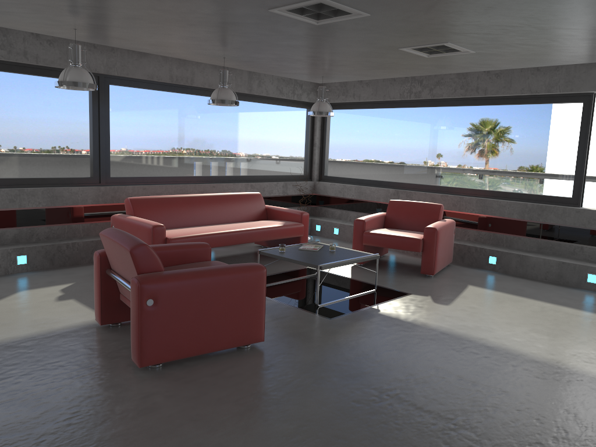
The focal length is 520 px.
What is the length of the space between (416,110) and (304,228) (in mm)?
2866

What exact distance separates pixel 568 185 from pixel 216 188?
518cm

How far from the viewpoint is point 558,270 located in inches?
262

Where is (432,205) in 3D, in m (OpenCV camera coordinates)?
(1.94, -0.26, 7.44)

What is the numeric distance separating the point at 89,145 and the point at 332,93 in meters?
4.52

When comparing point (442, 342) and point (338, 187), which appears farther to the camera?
point (338, 187)

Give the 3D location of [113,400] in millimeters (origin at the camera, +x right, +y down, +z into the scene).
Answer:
(-1139, 1096, 3191)

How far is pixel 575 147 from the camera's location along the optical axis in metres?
6.92

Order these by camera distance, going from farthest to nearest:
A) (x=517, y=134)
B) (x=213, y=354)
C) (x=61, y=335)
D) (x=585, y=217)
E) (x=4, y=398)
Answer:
1. (x=517, y=134)
2. (x=585, y=217)
3. (x=61, y=335)
4. (x=213, y=354)
5. (x=4, y=398)

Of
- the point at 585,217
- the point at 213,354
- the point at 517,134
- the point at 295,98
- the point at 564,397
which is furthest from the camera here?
the point at 295,98

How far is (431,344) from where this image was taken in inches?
171

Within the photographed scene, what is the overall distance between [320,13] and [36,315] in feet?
11.9

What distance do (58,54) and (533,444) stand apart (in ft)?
21.2

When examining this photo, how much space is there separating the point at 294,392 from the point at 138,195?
15.9 feet

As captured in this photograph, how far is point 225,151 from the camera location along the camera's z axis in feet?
28.2

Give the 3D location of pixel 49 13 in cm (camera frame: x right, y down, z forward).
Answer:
(-211, -179, 439)

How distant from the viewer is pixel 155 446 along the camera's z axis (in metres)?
2.73

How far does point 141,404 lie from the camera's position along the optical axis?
3.16 meters

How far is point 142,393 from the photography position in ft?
10.8

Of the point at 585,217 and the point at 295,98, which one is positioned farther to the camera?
the point at 295,98

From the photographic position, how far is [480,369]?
3882mm

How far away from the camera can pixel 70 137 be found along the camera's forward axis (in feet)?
22.2

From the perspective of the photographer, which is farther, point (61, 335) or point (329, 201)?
point (329, 201)
